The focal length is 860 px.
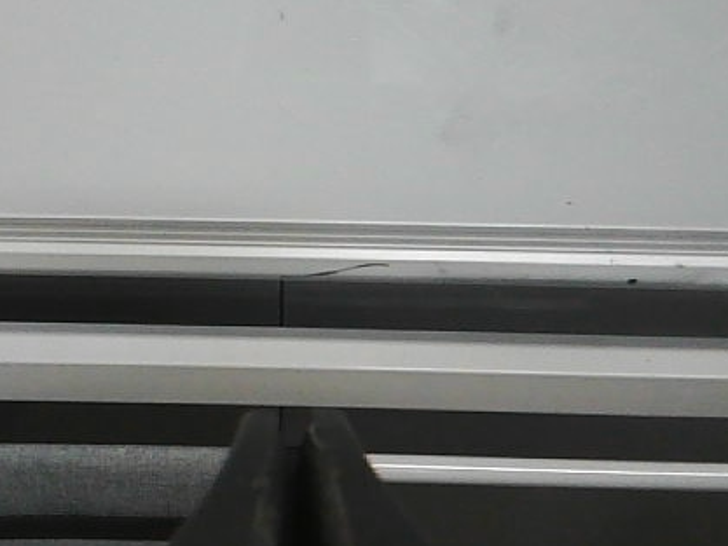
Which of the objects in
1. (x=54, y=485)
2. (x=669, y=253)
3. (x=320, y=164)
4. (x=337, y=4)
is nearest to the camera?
(x=337, y=4)

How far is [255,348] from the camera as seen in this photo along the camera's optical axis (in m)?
0.285

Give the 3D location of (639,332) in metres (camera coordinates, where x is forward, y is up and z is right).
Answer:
(0.295, -0.019, 0.090)

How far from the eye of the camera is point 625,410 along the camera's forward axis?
304mm

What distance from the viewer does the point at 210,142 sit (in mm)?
234

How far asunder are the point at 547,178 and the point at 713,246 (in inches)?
2.24

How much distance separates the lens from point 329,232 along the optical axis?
25.5cm

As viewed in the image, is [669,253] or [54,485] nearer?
[669,253]

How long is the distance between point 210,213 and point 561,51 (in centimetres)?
10.6

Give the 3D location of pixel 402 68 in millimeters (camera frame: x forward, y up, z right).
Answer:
(224, 53, 10)

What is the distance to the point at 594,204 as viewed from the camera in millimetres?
253

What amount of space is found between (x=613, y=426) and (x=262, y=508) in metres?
0.255

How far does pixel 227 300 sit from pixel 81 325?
5.1cm

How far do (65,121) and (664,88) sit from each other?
159 mm

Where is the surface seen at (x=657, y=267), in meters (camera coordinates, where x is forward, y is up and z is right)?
(0.265, 0.002, 0.086)

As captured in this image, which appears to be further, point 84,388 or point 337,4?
point 84,388

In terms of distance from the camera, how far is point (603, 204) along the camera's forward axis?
0.831ft

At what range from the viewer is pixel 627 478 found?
0.334 metres

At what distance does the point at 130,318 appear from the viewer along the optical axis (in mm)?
281

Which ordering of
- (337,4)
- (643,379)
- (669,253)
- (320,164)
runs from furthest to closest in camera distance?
(643,379) > (669,253) > (320,164) > (337,4)

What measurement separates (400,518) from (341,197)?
0.548ft

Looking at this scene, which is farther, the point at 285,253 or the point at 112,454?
the point at 112,454

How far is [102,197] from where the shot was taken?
0.799ft
